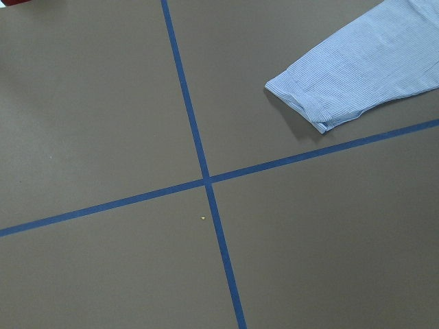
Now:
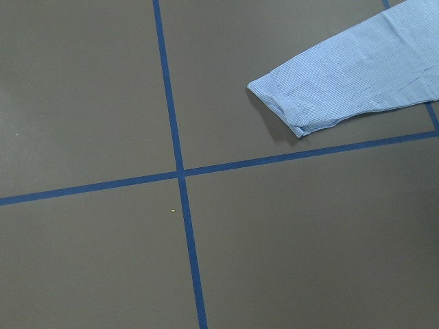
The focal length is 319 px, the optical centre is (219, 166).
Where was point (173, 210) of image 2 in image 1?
[203, 218]
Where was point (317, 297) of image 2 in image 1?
[354, 293]
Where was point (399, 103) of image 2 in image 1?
[426, 86]
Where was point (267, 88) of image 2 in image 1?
[285, 85]
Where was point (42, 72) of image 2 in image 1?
[66, 94]
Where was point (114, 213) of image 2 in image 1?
[147, 225]
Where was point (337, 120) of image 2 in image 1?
[360, 112]
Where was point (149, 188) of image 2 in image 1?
[178, 197]
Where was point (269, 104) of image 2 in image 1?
[289, 102]
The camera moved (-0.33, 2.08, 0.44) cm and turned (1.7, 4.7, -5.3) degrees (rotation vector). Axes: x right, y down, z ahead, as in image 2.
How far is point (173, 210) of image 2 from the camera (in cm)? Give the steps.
Match in image 1: (203, 218)
Lens distortion: small
Without the rotation = (203, 218) rotated by (-1.7, -4.7, 5.3) degrees = (171, 225)
Disparity in y = 225 - 210 = 15 px
Pixels from centre = 225 - 166 = 59 px
Depth = (focal length * move down - pixels from centre * move ahead) / disparity = (319 * 2.08 - 59 * 0.44) / 15 = (663.52 - 25.96) / 15 = 637.56 / 15 = 42.5 cm
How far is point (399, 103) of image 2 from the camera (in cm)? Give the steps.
Match in image 1: (426, 86)
Lens distortion: small
Without the rotation = (426, 86) rotated by (-1.7, -4.7, 5.3) degrees = (395, 117)
Disparity in y = 117 - 103 = 14 px
Pixels from centre = 117 - 166 = -49 px
Depth = (focal length * move down - pixels from centre * move ahead) / disparity = (319 * 2.08 - (-49) * 0.44) / 14 = (663.52 - (-21.56)) / 14 = 685.08 / 14 = 48.9 cm
